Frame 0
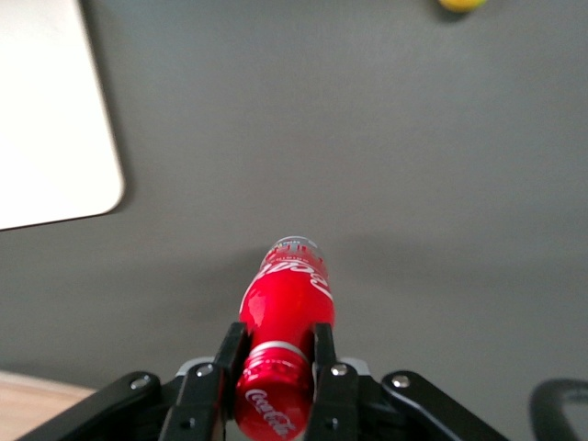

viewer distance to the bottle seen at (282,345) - 13.1cm.
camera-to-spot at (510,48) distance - 36.0cm.
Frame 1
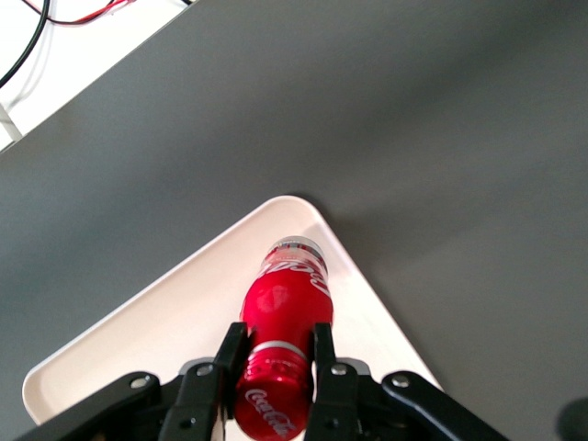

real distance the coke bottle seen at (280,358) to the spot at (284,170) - 23.1cm.
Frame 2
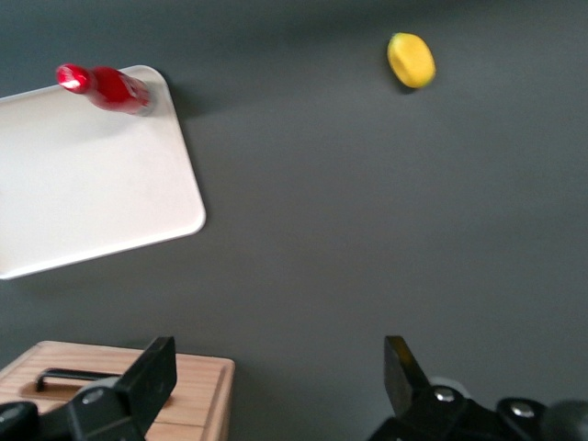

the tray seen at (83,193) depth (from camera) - 55.1cm.
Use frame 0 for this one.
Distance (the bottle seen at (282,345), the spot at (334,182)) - 27.1cm.
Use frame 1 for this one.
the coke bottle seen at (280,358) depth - 11.9cm.
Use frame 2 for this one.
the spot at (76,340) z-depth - 60.5cm.
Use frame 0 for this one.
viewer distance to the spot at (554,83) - 36.6cm.
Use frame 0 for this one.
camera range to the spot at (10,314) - 40.7cm.
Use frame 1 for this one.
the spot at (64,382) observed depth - 35.9cm.
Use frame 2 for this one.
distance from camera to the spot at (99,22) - 50.7cm.
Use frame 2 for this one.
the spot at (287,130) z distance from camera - 55.9cm.
